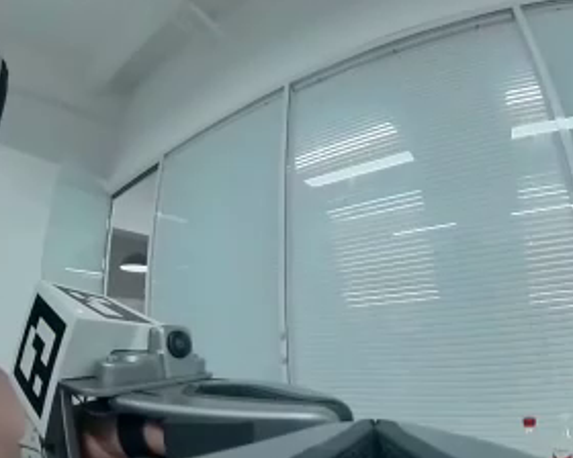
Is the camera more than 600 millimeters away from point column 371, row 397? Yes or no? yes
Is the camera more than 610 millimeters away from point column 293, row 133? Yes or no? yes
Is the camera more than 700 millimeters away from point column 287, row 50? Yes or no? yes
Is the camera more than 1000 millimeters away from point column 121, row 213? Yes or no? yes
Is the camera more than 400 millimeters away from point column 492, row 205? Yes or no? yes
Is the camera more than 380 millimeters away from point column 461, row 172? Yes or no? yes
